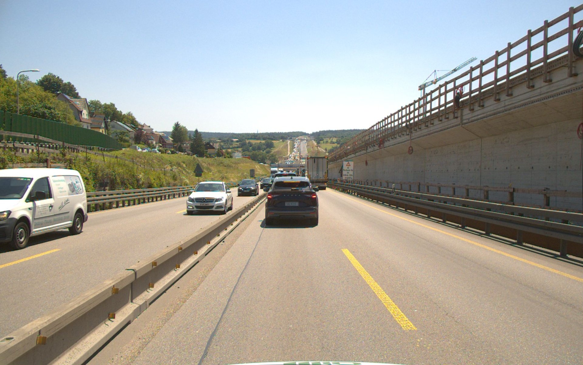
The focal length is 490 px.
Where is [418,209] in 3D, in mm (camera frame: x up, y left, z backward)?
(-1313, -5651, -22624)

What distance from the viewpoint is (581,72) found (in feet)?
45.4

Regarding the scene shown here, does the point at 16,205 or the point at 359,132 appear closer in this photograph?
the point at 16,205

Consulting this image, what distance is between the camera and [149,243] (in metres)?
12.0

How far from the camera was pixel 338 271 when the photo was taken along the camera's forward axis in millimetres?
8183

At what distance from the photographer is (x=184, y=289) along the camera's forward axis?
7367 mm

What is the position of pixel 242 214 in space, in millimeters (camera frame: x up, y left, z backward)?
(-1300, 2085, -19136)

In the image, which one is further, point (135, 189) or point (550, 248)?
point (135, 189)

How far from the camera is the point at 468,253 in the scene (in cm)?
1023

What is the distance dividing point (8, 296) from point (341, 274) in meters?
4.79

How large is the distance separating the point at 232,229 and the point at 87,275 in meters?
6.72

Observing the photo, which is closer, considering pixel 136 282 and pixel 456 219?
pixel 136 282

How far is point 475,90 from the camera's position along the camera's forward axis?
21531 mm

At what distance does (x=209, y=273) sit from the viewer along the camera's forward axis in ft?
26.9

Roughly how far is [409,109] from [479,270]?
25.8 metres

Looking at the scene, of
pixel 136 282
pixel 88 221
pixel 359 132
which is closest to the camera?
pixel 136 282

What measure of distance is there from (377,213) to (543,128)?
7310mm

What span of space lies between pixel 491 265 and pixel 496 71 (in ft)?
41.2

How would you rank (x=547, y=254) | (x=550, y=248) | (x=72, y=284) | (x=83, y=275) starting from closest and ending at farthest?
(x=72, y=284) → (x=83, y=275) → (x=547, y=254) → (x=550, y=248)

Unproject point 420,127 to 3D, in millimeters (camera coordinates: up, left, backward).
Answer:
(3088, -7783, -30741)

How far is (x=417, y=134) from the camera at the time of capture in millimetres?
31508

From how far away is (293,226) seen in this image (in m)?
16.0

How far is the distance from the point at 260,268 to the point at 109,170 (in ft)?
77.6
